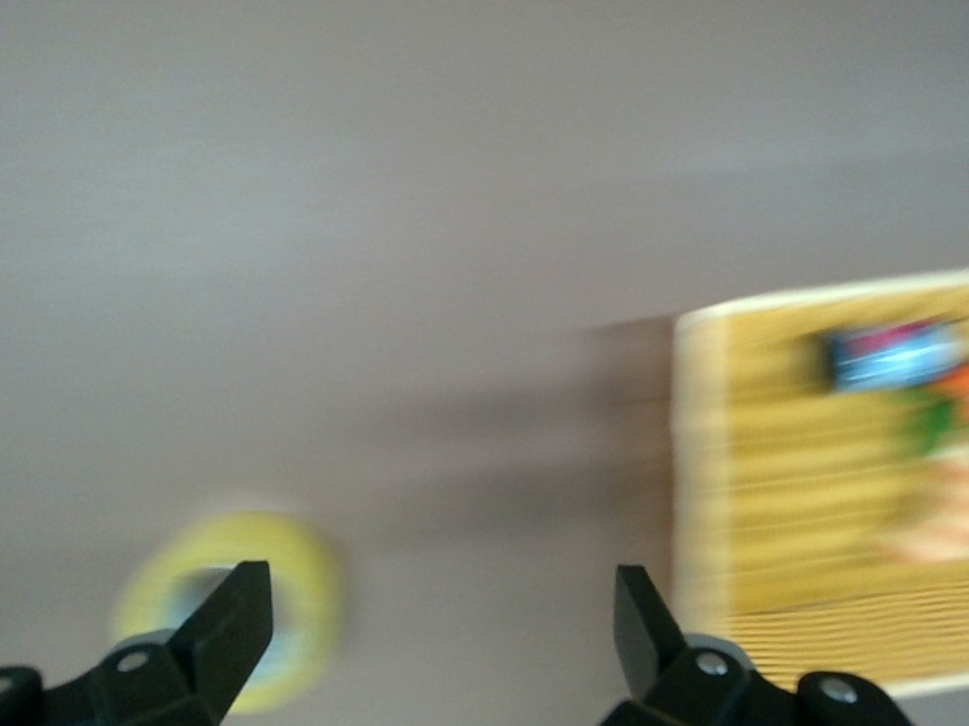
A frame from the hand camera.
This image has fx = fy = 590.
shift to point the jaws at the tape seen at (x=297, y=598) (inches)	left 4.6 and down 4.9
the tape seen at (x=297, y=598) along-axis offset from the jaw tips (inches)	8.7
